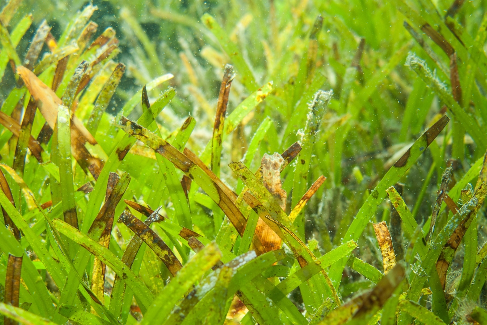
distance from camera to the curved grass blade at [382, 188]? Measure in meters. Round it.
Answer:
It's about 0.25 m away.
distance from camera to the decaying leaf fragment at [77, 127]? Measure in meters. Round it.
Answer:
It's about 0.31 m away.
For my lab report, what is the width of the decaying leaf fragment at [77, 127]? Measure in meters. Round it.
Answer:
Best guess: 0.02 m.
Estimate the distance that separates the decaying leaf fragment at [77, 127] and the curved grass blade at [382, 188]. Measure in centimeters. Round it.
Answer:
My estimate is 23 cm.
